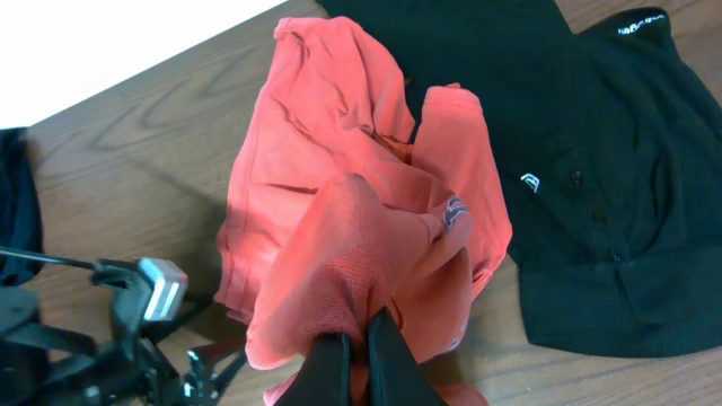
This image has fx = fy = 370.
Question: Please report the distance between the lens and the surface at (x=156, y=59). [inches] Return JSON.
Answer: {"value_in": 23.1}

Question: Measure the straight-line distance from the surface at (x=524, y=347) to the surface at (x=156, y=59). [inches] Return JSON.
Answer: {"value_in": 25.8}

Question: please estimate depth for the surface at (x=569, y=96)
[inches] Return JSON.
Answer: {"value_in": 15.7}

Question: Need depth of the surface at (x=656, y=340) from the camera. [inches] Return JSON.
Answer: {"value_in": 12.5}

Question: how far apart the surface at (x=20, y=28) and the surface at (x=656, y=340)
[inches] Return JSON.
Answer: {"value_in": 31.9}

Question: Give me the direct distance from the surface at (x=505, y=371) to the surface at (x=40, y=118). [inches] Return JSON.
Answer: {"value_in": 31.1}

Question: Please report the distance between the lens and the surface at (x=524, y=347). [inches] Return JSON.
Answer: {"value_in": 13.6}

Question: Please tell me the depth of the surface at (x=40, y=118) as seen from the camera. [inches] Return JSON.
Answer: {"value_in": 24.2}

